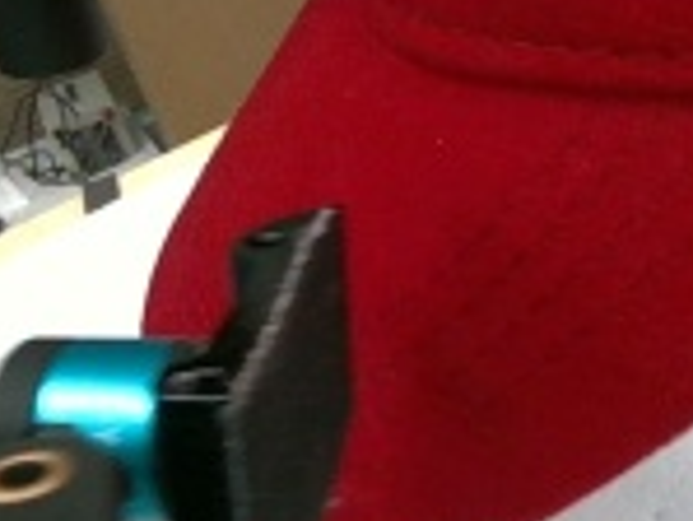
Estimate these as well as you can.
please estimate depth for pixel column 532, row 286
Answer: 114 millimetres
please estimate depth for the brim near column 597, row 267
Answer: 107 millimetres
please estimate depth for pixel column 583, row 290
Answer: 109 millimetres
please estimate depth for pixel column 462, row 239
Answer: 120 millimetres
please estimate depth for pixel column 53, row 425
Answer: 78 millimetres
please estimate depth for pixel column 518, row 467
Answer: 124 millimetres
